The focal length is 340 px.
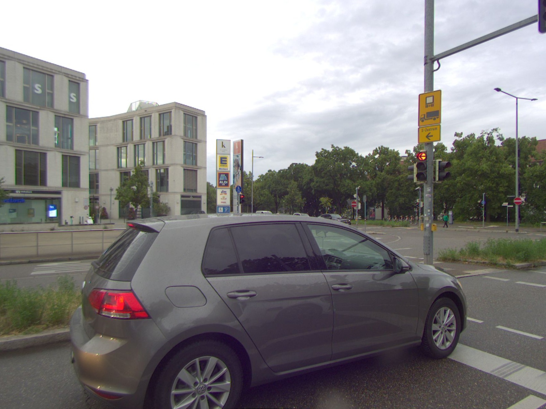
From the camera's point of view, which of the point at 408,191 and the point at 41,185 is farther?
the point at 408,191

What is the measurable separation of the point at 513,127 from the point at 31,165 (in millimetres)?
48433

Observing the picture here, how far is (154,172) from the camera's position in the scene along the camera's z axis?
164 feet

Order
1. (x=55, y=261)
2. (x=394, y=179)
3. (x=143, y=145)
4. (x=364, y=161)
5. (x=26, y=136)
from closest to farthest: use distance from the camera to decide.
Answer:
(x=55, y=261)
(x=26, y=136)
(x=143, y=145)
(x=394, y=179)
(x=364, y=161)

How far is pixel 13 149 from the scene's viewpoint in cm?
3214

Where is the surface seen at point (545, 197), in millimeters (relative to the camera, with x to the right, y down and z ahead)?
(39535, -982, 49806)

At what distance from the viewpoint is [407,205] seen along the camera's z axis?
226 feet

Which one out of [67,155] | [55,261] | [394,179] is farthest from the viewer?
[394,179]

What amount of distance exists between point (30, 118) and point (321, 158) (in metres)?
44.5

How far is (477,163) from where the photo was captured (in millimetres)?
47442

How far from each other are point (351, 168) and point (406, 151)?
47.5 feet

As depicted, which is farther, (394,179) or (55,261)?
(394,179)

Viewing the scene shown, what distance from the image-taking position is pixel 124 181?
69.0ft

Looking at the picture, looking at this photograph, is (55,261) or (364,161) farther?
(364,161)

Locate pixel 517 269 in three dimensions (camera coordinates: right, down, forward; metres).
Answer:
(7.16, 1.82, 10.00)

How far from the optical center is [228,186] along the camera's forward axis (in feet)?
130

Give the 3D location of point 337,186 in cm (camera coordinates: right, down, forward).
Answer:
(1383, -362, 7253)

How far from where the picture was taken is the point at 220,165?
3919 cm

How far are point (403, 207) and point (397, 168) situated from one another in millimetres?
7310

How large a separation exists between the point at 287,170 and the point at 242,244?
7001cm

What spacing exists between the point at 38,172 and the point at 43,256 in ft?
92.1

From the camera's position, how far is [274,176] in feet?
243

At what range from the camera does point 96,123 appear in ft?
183
